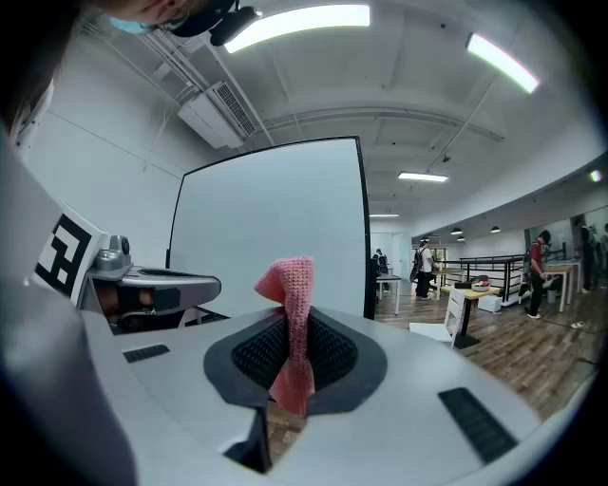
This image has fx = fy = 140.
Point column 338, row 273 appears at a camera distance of 0.519 m.
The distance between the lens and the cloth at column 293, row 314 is 0.086 m.
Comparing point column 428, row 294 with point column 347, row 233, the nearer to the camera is point column 347, row 233.
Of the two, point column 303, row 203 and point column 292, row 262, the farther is point column 303, row 203.
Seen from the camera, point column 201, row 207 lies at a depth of 0.725 m.
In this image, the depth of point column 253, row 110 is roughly 1.402 m.
